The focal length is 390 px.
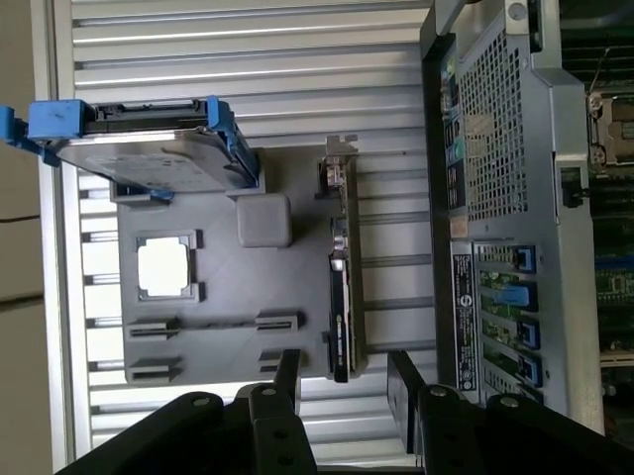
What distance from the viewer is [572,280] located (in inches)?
7.33

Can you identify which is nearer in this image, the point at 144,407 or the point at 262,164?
the point at 262,164

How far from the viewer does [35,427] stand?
1.18 metres

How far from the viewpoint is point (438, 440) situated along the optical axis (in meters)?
0.09

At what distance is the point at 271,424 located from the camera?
9.2 cm

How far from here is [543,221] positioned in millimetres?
199

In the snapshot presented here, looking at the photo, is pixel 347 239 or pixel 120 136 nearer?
pixel 120 136

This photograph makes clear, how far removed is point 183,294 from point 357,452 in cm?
21.3

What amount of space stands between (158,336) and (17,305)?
34.9 cm

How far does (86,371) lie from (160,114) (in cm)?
27.3

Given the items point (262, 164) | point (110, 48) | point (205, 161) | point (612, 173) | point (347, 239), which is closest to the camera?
point (205, 161)

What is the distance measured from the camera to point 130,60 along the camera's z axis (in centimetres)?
36.1

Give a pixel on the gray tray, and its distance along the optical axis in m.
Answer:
[222, 287], 0.349 m

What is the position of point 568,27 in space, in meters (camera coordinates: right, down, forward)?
(0.218, -0.187, 0.337)

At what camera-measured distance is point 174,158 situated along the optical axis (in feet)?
0.79

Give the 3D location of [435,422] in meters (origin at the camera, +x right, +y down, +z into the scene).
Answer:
(0.029, 0.044, 0.095)

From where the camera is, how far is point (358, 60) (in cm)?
36.1

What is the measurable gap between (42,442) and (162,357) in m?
1.20
